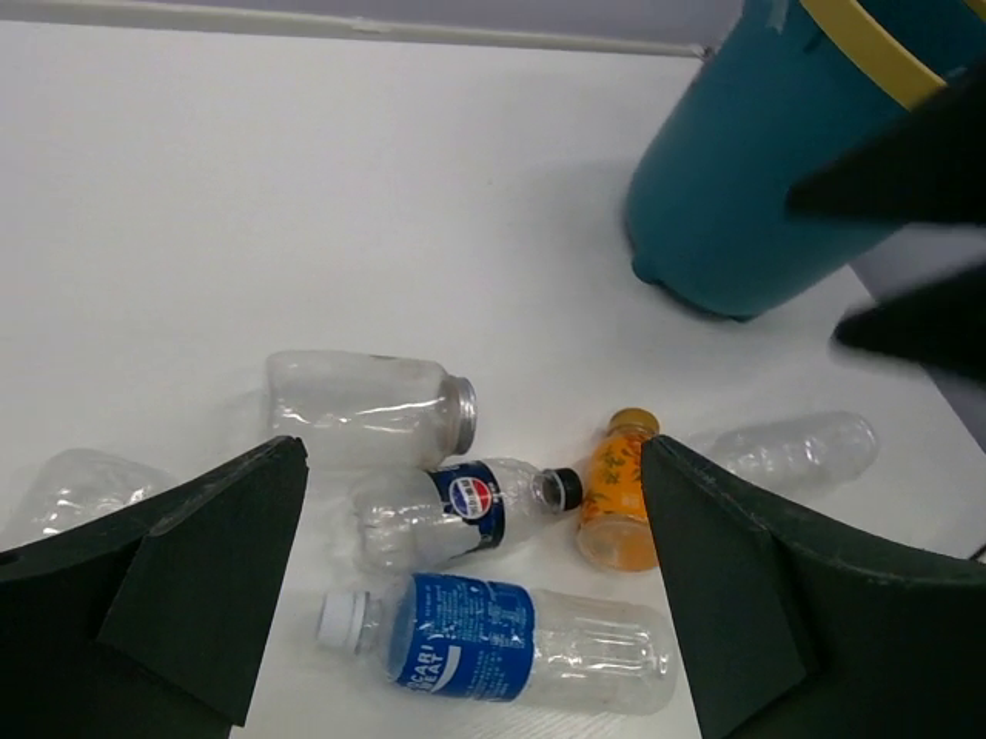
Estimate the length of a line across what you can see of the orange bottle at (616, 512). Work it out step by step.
True span ≈ 11.9 cm
Endpoints: (616, 568), (618, 413)
Span in the image = sqrt((618 - 616)^2 + (568 - 413)^2) = 155 px
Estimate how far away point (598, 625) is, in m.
0.357
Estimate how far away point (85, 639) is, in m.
0.069
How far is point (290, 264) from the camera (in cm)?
44.6
